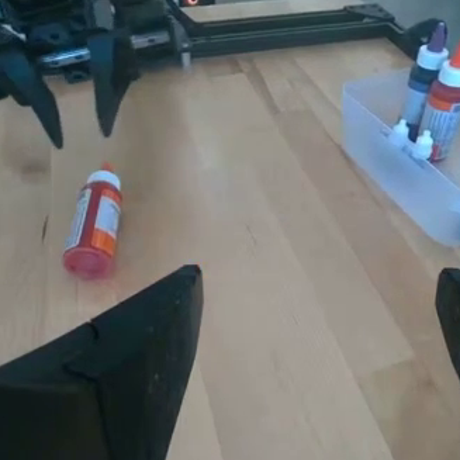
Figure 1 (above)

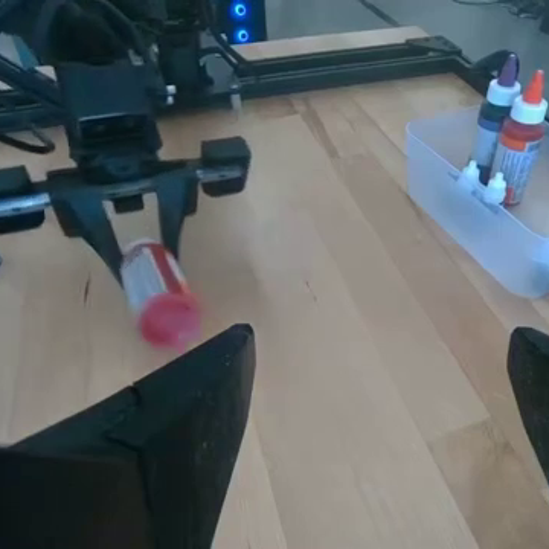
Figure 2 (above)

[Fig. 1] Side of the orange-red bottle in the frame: left.
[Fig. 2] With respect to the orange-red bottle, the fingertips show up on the left side of the frame.
